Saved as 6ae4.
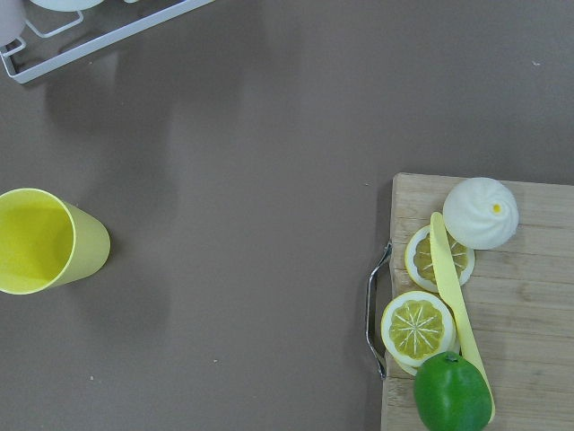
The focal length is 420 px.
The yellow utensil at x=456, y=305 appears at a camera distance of 34 centimeters.
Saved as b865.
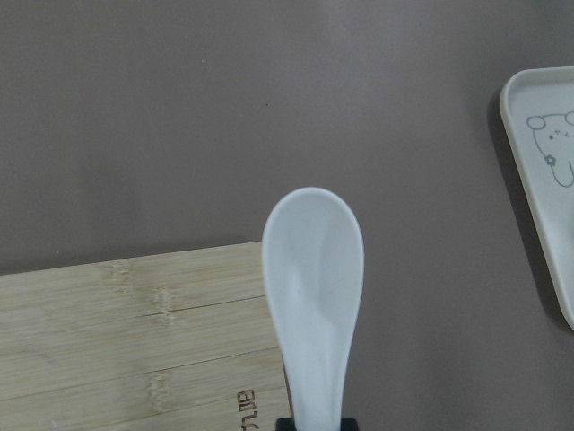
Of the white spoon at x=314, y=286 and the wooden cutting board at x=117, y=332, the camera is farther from the wooden cutting board.
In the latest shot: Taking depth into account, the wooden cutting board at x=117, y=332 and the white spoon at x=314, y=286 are 13 centimeters apart.
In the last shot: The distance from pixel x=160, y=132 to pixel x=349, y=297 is 18 centimeters.
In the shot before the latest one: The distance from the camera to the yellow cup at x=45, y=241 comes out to 36 centimeters.
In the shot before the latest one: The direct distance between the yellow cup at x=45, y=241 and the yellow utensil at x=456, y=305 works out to 35 centimeters.
